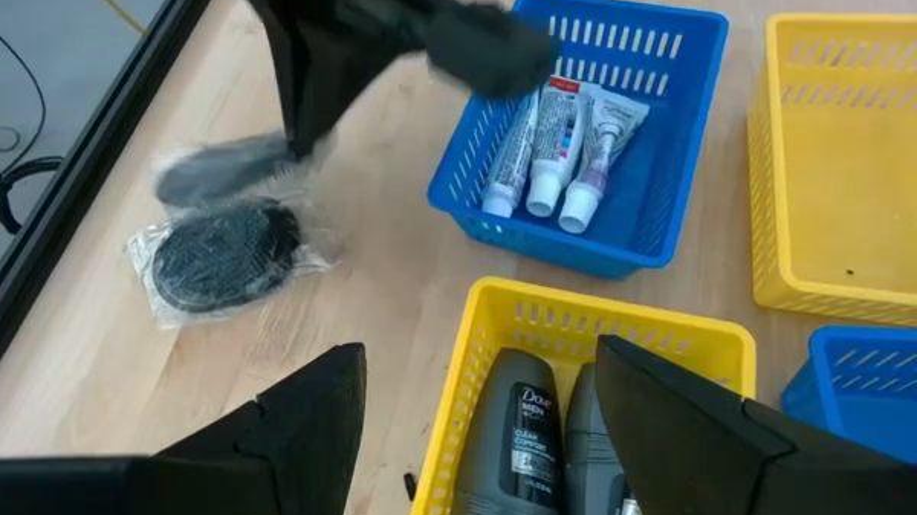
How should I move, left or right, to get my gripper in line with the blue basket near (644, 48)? right
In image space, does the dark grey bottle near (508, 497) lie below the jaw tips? yes
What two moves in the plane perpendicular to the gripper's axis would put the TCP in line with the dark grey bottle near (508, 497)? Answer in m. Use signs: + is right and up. (0.019, -0.094)
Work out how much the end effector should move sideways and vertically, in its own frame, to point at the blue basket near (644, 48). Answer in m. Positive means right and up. (0.111, 0.077)
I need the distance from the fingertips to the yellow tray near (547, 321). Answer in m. 0.123
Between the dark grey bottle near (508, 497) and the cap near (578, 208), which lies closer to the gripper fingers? dark grey bottle
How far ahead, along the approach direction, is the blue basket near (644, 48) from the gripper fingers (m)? 0.212
